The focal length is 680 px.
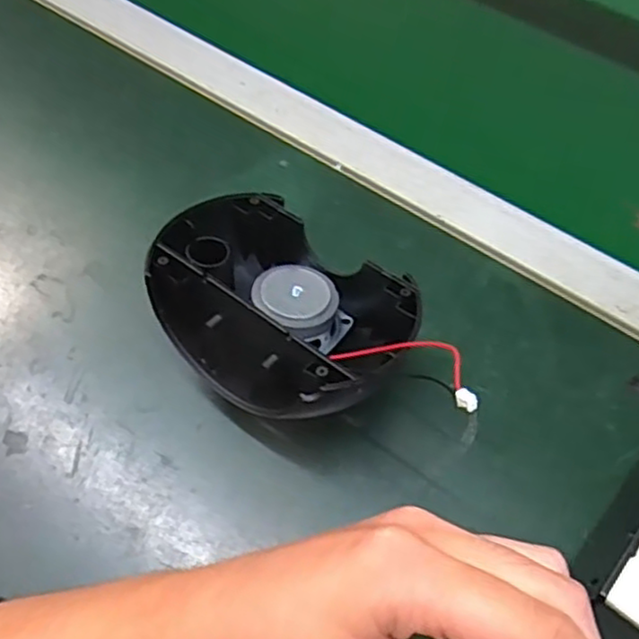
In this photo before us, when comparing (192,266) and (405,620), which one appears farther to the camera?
(192,266)

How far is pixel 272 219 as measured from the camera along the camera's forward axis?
1.193 feet

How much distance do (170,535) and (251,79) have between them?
319 millimetres

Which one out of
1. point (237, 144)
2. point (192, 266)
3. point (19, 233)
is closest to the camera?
point (192, 266)

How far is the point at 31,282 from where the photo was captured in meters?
0.403

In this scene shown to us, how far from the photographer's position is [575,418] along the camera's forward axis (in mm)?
362

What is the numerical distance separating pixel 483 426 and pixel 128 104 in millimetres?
331

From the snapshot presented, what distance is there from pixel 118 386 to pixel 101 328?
0.124ft

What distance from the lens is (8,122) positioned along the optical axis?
468 millimetres

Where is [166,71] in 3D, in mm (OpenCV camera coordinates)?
(-112, -182, 500)

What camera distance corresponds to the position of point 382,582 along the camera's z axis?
0.181 metres

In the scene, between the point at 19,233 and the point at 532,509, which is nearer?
the point at 532,509

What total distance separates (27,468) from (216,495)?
0.323ft

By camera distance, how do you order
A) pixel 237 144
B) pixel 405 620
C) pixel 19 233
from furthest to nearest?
pixel 237 144 → pixel 19 233 → pixel 405 620

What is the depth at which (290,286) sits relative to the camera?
344mm

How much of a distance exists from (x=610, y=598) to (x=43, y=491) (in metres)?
0.261

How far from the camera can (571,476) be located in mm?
345

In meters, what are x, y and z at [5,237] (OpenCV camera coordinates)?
(-0.193, -0.050, 0.418)

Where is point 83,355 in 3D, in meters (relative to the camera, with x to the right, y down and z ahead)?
(-0.132, 0.020, 0.379)

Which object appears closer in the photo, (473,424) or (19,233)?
(473,424)

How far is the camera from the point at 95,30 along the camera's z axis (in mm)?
523

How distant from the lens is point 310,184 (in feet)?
1.451

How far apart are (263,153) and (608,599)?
13.05 inches
